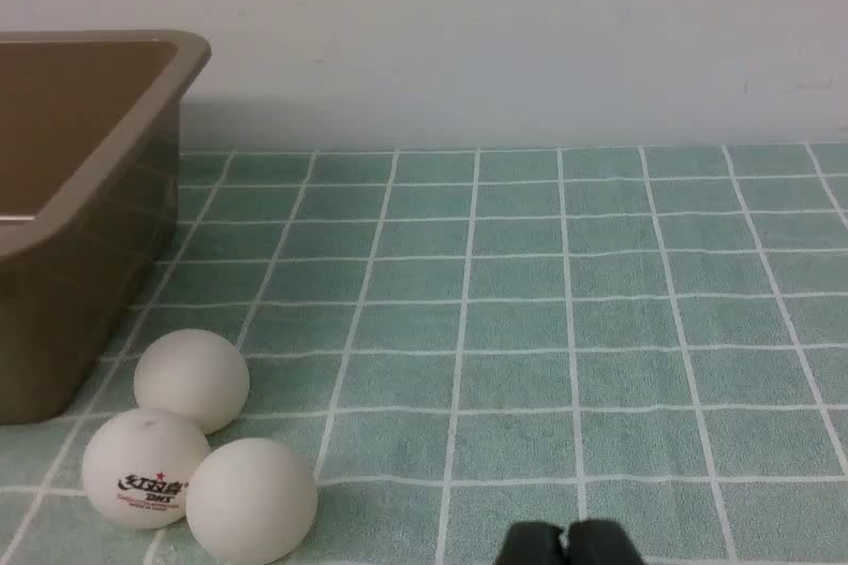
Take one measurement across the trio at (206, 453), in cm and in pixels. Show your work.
Physical span ~ 7.2 cm
Endpoints: (135, 409), (313, 520)
Apparent span = sqrt((313 - 135)**2 + (520 - 409)**2) = 210 px
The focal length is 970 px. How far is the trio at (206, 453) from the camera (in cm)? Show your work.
Depth = focal length * physical span / apparent span = 970 * 7.2 / 210 = 33.3 cm
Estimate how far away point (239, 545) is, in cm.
29.9
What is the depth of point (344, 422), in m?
0.372
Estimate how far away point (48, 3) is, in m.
0.528
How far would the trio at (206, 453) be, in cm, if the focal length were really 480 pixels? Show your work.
Depth = focal length * physical span / apparent span = 480 * 7.2 / 210 = 16.5 cm
